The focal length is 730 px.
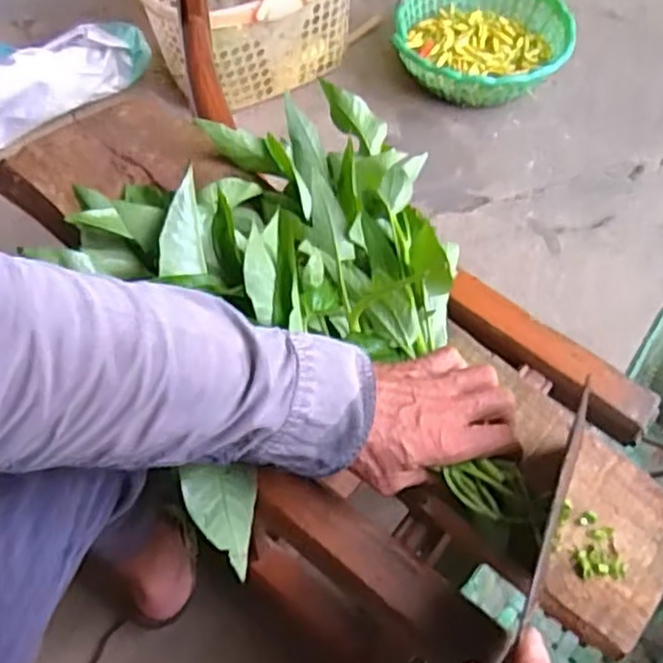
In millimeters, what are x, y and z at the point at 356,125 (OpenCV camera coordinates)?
(23, -191, 665)

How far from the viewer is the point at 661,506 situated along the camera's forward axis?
0.55m

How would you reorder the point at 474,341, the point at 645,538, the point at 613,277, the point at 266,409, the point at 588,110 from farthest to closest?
the point at 588,110, the point at 613,277, the point at 474,341, the point at 645,538, the point at 266,409

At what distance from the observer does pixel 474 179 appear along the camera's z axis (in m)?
1.25

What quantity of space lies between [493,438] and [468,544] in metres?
0.08

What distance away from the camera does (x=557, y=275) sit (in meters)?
1.12

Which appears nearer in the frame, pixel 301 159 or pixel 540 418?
pixel 540 418

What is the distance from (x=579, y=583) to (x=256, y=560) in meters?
0.41

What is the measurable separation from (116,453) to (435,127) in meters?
1.08

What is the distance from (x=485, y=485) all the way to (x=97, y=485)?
0.844ft

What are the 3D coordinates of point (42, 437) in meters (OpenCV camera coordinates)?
(-0.138, 0.050, 0.357)

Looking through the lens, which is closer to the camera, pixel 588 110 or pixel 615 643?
pixel 615 643

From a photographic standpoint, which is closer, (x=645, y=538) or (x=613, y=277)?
(x=645, y=538)

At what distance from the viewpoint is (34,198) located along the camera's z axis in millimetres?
650

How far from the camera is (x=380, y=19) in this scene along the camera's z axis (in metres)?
1.46

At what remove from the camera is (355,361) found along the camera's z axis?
482mm

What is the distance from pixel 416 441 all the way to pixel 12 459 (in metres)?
0.24

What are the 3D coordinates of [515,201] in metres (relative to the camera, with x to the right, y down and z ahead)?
(0.312, -0.221, 1.219)

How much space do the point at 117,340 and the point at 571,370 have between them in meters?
0.39

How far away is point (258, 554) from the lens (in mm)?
833

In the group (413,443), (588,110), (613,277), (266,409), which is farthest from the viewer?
(588,110)

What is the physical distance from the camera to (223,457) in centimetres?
45.1

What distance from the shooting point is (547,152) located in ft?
4.22
